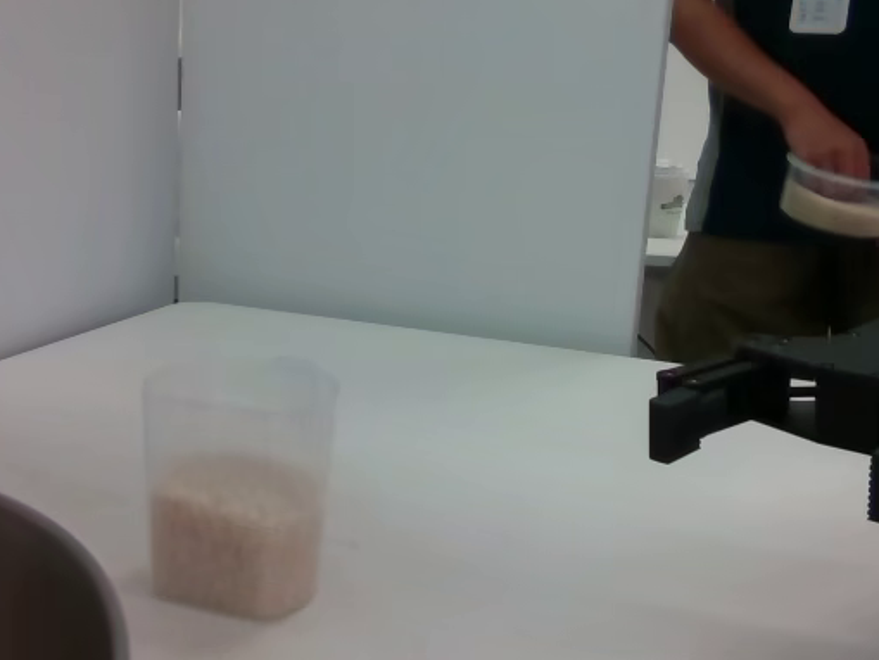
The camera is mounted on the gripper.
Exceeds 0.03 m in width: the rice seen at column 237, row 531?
yes
